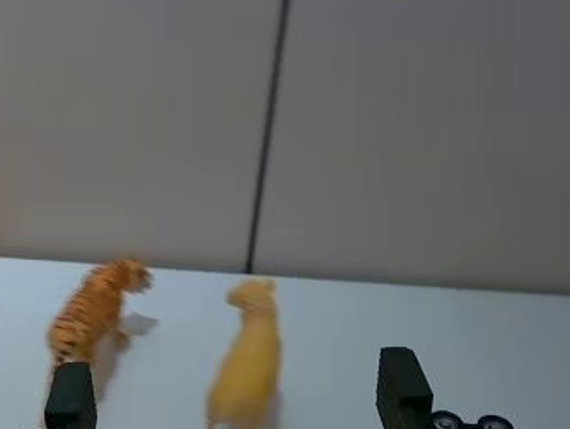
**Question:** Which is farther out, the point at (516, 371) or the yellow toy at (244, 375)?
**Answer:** The point at (516, 371).

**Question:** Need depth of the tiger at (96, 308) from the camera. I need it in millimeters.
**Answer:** 341 mm.

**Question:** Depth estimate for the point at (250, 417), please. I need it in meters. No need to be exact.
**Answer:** 0.30 m.

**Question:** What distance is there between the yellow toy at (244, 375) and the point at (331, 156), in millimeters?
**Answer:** 199 mm.

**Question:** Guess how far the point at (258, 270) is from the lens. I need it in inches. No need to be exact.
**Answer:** 20 in.

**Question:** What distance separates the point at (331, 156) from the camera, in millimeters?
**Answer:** 460 mm.

